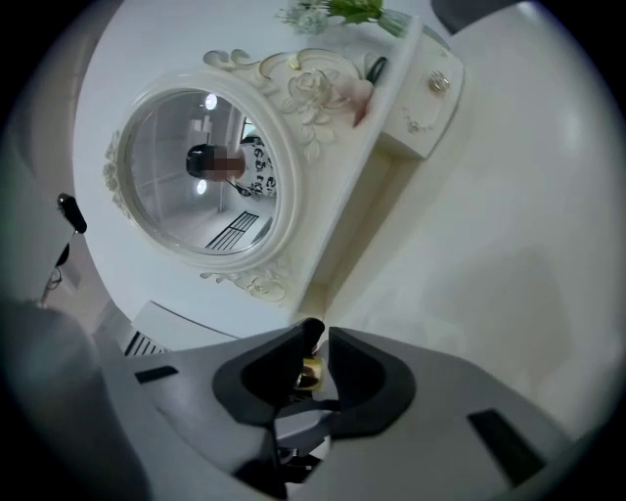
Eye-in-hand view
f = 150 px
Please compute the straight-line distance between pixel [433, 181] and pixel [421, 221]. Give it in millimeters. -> 52 mm
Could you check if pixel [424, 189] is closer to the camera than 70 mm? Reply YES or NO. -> NO
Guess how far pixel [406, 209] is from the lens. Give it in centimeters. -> 18.0 cm
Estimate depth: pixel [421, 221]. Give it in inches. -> 6.0 in
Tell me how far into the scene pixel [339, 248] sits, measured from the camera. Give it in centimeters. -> 33.7 cm
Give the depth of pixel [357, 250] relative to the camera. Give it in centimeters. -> 29.2 cm
